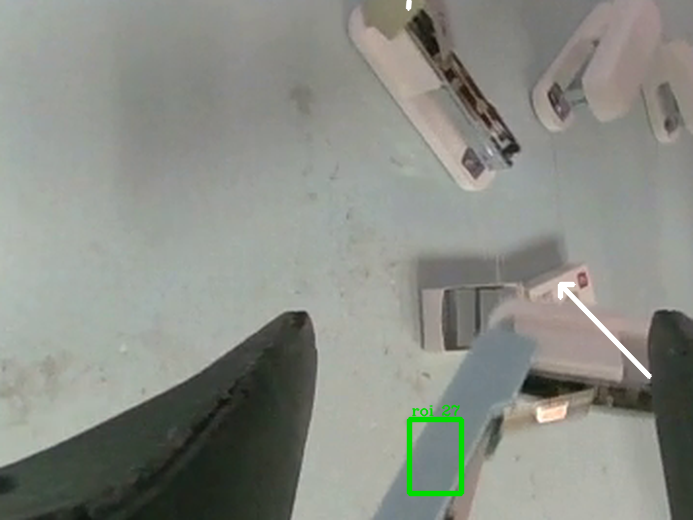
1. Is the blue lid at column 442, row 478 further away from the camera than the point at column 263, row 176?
No
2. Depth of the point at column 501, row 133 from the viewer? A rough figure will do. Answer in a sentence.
The point at column 501, row 133 sits 15 inches from the camera.
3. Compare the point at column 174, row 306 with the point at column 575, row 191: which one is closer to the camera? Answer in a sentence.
Checking the point at column 174, row 306 against the point at column 575, row 191, the one with less depth is the point at column 174, row 306.
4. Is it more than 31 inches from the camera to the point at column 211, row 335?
No
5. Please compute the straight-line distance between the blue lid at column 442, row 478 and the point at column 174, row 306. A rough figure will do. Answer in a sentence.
As the crow flies, the blue lid at column 442, row 478 to the point at column 174, row 306 is 5 inches.
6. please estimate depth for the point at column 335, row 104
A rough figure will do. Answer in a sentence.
The camera is separated from the point at column 335, row 104 by 14 inches.
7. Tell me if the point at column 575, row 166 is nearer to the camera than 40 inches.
Yes
